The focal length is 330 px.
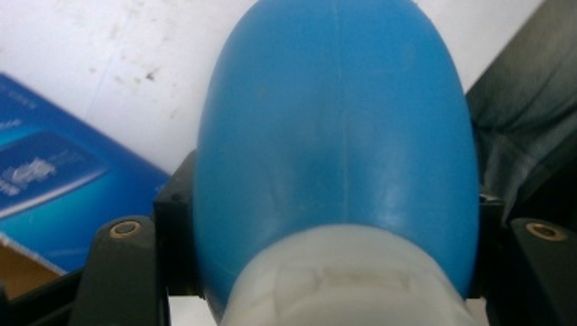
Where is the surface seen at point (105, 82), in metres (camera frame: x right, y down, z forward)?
(-0.180, -0.079, 0.316)

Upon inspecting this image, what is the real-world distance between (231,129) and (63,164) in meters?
0.264

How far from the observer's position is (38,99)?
31.5 centimetres

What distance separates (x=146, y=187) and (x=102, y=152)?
54 mm

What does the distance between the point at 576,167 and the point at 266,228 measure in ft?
1.480

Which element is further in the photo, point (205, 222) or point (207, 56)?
point (207, 56)

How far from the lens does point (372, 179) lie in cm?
6.5

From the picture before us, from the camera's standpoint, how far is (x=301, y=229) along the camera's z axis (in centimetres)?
6.4

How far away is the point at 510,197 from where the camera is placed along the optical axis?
414 millimetres

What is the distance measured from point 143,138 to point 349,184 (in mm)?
315

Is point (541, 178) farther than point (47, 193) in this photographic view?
Yes

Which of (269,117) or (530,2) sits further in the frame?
(530,2)

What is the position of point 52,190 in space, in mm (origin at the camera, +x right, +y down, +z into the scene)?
(-179, 21, 244)

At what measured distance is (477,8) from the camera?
0.918 ft

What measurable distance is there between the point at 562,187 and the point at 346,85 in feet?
1.431

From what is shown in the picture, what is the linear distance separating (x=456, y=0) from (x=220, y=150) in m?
0.293

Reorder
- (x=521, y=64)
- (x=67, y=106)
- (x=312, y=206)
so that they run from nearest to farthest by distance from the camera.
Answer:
(x=312, y=206) < (x=67, y=106) < (x=521, y=64)

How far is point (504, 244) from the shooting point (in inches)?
2.93

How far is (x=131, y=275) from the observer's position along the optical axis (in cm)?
5.9

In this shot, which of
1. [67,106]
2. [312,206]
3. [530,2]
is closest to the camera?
[312,206]

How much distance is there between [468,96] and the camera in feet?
1.477

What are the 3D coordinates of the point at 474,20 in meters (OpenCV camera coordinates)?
(0.160, -0.123, 0.283)

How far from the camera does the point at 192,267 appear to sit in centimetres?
8.1
